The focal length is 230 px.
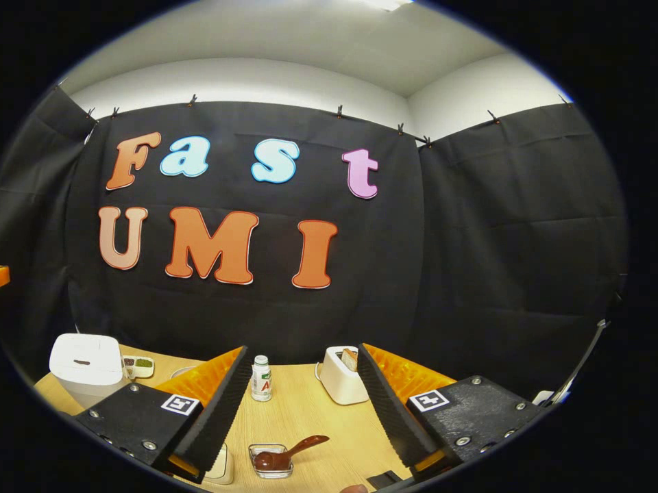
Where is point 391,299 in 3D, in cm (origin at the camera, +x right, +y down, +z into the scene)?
(30.7, 28.5, 100.0)

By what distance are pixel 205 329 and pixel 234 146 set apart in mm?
881

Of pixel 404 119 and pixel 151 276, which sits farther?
pixel 404 119

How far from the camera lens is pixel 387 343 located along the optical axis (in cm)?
98.4

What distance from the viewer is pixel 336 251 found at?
93.3cm

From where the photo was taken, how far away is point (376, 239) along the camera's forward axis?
1009 millimetres

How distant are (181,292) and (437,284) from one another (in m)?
1.12

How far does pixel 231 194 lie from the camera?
0.78 metres

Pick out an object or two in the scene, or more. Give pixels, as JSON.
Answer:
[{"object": "cooker", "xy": [86, 363]}]

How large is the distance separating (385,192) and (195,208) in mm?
886

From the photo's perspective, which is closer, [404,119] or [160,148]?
[160,148]

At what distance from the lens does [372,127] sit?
108.7cm

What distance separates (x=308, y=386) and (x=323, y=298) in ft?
1.37

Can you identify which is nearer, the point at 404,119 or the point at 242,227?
the point at 242,227

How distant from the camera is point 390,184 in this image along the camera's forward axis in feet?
3.55

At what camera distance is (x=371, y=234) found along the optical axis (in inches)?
39.53

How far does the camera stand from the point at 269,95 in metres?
0.97

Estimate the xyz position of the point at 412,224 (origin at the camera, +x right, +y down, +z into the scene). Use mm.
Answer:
(442, -132, 1087)
